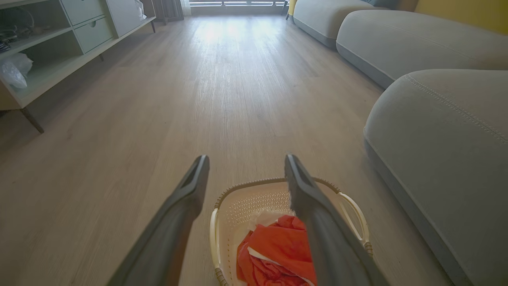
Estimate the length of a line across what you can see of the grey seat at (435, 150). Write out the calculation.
Actual size ≈ 46.5 cm
Opposite edges: (435, 69), (435, 257)
Apparent size = 257 - 69 = 188 px
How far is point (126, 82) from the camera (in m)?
1.254
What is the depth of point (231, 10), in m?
3.103
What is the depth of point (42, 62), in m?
1.014
